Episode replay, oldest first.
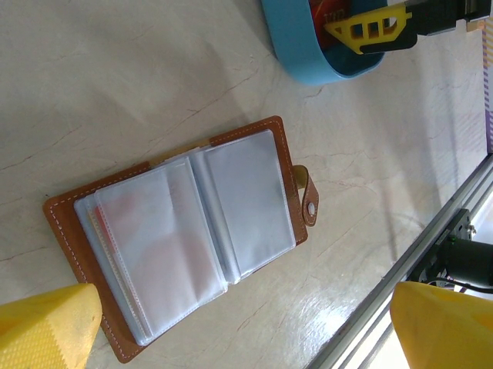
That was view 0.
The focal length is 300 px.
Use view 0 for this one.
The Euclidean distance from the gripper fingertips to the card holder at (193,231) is 100mm.
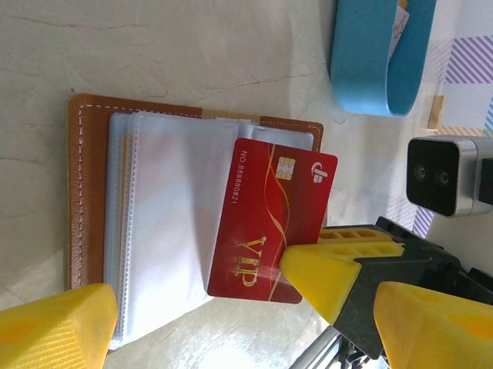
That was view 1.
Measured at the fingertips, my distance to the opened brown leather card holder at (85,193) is 63mm.
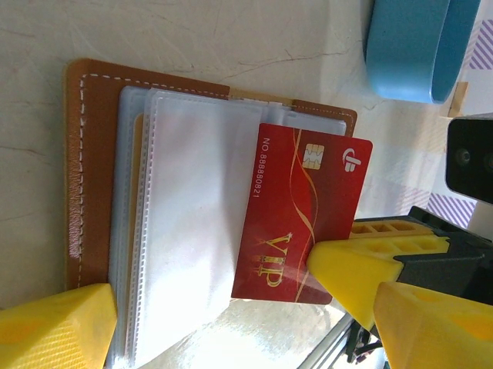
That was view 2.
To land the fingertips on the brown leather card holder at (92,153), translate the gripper 40mm left, 45mm up and 8mm forward.
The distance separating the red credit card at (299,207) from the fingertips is 56mm.
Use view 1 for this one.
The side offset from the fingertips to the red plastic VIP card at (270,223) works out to 14mm right.
